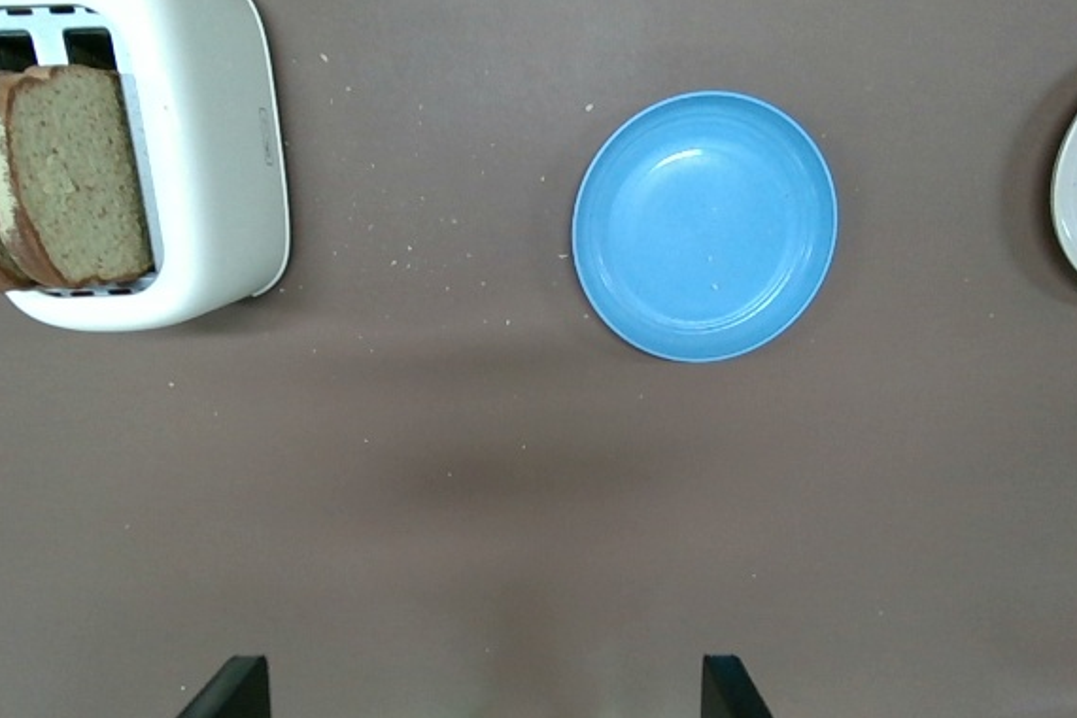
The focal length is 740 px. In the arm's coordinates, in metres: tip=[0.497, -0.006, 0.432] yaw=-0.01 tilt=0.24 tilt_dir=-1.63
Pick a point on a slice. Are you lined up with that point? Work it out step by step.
Slice: pixel (51, 129)
Where the gripper would land: (527, 293)
Error right in the picture: about -0.224 m
Error up in the picture: about 0.124 m
Picture right, in the arm's axes = (cos(yaw), sin(yaw)) = (cos(-0.01), sin(-0.01)) = (1.000, -0.010)
Picture up, in the arm's axes = (-sin(yaw), cos(yaw)) = (0.010, 1.000)
Move = error right * picture right + error up * picture up = -0.224 * (1.000, -0.010) + 0.124 * (0.010, 1.000) = (-0.223, 0.126) m
Target = tip + move = (0.497, -0.006) + (-0.223, 0.126) = (0.274, 0.120) m
Distance to move = sqrt((-0.223)^2 + 0.126^2) = 0.256 m
Lined up (within 0.02 m)? 0.256 >= 0.02, so no
